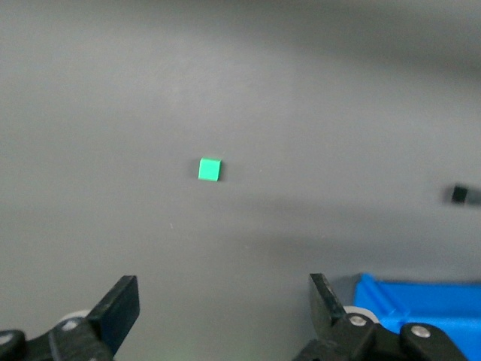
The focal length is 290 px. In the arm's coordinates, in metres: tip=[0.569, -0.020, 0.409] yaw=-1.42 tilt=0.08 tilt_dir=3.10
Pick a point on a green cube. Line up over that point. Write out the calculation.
Green cube: pixel (209, 167)
Going straight down, the gripper lands at: (240, 180)
Offset right in the picture ~ -0.057 m
Offset up in the picture ~ 0.031 m
Picture right, in the arm's axes = (cos(yaw), sin(yaw)) = (cos(-1.42), sin(-1.42)) = (0.150, -0.989)
Picture up, in the arm's axes = (-sin(yaw), cos(yaw)) = (0.989, 0.150)
Move = offset right * picture right + offset up * picture up = -0.057 * (0.150, -0.989) + 0.031 * (0.989, 0.150) = (0.022, 0.061) m
New position = tip + move = (0.569, -0.020) + (0.022, 0.061) = (0.591, 0.041) m
Length of the move = sqrt(0.022**2 + 0.061**2) = 0.065 m
Lined up before moving (within 0.02 m)? 0.065 >= 0.02, so no
